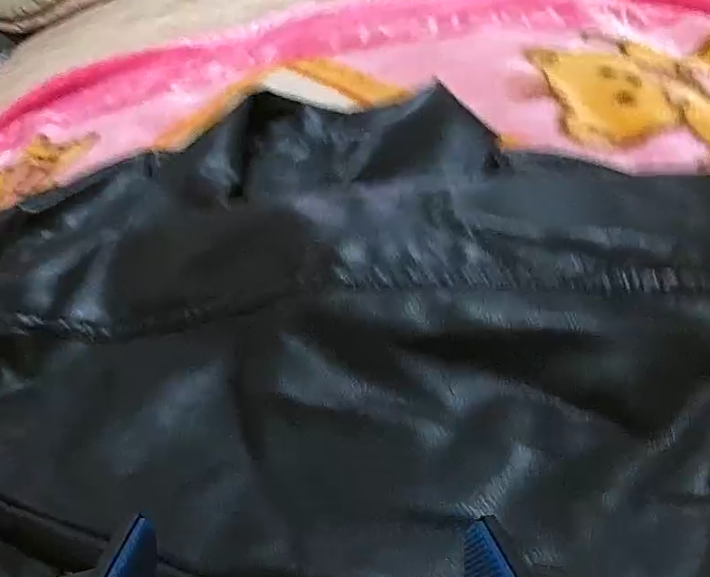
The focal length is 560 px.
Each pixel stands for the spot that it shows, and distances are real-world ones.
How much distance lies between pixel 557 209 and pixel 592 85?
0.21 m

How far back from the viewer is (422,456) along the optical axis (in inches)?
5.81

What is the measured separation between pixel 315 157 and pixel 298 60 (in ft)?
0.74

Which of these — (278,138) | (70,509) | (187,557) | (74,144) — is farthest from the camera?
(74,144)

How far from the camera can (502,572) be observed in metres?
0.08

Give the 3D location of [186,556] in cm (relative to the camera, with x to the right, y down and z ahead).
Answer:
(-4.9, 7.8, 14.4)

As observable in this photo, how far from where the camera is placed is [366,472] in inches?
5.89

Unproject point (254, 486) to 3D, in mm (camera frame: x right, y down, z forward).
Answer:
(-30, 59, 157)

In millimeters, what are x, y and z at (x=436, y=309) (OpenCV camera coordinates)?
(25, 6, 169)

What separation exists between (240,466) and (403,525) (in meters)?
0.06

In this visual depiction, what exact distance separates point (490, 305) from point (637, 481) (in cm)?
6.7

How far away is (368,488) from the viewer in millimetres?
146

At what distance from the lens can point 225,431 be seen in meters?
0.18

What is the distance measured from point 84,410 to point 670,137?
33.3cm

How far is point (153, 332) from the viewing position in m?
0.22

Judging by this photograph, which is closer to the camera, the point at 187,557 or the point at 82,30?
the point at 187,557

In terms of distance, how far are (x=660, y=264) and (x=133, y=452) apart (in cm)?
19.0

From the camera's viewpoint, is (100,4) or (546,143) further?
(100,4)

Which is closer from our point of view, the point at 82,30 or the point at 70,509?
the point at 70,509

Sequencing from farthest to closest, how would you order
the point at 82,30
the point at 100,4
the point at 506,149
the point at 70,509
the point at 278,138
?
the point at 100,4
the point at 82,30
the point at 278,138
the point at 506,149
the point at 70,509

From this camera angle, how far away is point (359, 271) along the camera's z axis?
0.617ft

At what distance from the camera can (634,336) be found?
147 mm

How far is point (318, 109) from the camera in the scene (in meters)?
0.36
